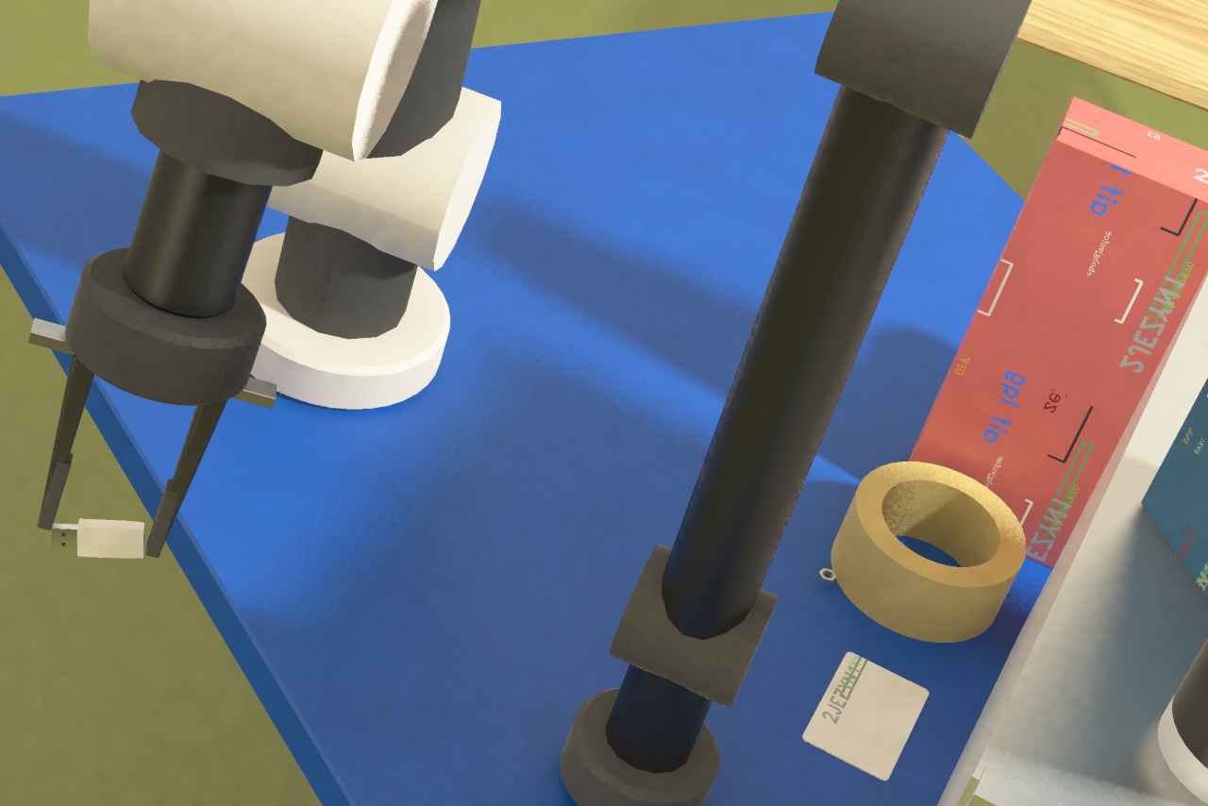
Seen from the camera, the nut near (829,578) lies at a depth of one hundred fifty-six centimetres.
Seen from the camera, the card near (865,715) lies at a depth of one hundred forty-eight centimetres.
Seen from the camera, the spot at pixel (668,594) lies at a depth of one hundred twenty-eight centimetres.
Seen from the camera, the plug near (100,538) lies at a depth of one hundred nineteen centimetres.
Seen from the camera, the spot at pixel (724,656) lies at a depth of one hundred twenty-eight centimetres.
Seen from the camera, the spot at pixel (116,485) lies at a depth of two hundred thirty-four centimetres.
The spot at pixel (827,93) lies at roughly two hundred centimetres from the camera.
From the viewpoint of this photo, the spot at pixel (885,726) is one hundred forty-seven centimetres away.
